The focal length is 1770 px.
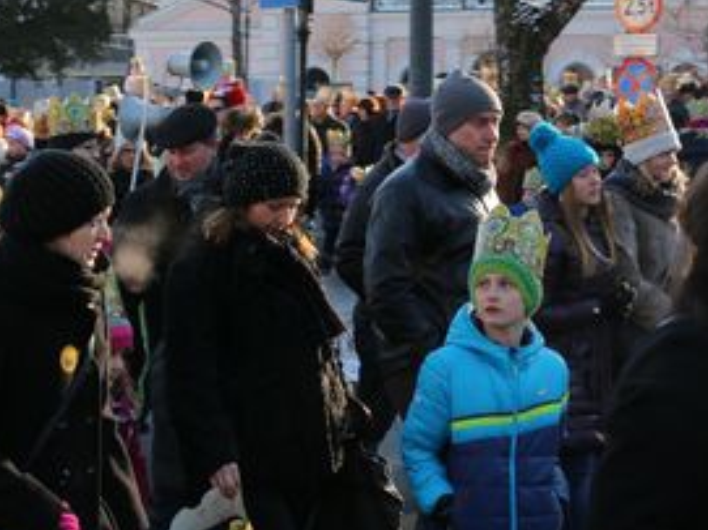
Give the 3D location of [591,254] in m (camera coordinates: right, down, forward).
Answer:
(0.88, -0.04, 6.65)

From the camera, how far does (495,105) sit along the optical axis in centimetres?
633

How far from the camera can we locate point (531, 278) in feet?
16.3

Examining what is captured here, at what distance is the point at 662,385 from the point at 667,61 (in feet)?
170

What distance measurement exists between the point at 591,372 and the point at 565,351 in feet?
0.42

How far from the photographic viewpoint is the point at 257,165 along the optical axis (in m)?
5.02

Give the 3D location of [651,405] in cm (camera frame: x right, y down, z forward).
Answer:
(47, 22, 283)

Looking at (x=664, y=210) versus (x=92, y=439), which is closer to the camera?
(x=92, y=439)

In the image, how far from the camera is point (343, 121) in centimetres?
2334

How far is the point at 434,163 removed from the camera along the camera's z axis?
6432 millimetres

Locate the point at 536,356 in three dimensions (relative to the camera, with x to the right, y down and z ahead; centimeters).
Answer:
(51, 26, 501)

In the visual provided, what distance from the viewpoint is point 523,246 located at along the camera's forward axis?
4.97 m

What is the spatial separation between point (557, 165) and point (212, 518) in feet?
7.86

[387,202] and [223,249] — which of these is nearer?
[223,249]

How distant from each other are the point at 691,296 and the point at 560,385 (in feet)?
6.84

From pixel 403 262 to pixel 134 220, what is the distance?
4.68 feet

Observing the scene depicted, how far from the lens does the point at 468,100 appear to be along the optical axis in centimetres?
635

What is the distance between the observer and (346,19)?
193 feet

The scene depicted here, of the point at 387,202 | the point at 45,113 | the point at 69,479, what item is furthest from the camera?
the point at 45,113

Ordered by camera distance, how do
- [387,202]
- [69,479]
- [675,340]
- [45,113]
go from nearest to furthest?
1. [675,340]
2. [69,479]
3. [387,202]
4. [45,113]

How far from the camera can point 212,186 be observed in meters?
7.11

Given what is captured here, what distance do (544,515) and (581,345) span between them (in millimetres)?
1797

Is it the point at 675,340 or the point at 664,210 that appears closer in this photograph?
the point at 675,340
